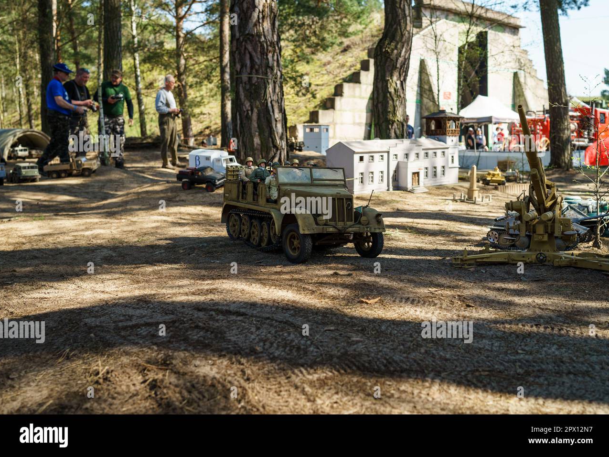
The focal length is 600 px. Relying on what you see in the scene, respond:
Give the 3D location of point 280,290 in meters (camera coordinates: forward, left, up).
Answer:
(7.45, 0.30, -0.77)

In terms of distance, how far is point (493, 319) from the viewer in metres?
6.62

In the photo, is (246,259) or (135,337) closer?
(135,337)

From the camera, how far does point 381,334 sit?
596 centimetres

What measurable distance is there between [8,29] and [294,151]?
57.8 feet

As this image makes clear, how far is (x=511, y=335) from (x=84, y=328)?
4.35m

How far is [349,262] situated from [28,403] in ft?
18.3

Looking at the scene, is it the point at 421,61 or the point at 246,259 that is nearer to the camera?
the point at 246,259

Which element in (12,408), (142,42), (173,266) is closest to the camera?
(12,408)

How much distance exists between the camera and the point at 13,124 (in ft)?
158

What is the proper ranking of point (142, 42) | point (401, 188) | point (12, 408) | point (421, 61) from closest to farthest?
point (12, 408) < point (401, 188) < point (142, 42) < point (421, 61)

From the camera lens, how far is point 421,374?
16.7ft

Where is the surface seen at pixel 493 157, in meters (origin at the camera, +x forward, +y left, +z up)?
(25.91, -8.16, 3.07)

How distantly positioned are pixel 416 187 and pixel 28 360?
14.5 m

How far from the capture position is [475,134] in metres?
32.2

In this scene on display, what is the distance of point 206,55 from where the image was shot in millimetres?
29248

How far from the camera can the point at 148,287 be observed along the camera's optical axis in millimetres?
7779

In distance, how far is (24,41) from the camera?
1424 inches

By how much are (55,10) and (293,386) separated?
89.4 feet

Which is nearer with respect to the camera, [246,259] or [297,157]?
[246,259]

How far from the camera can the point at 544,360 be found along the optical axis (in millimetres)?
5494

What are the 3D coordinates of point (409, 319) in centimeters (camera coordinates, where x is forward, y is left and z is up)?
(648, -113, -98)

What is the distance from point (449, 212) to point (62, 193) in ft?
33.1
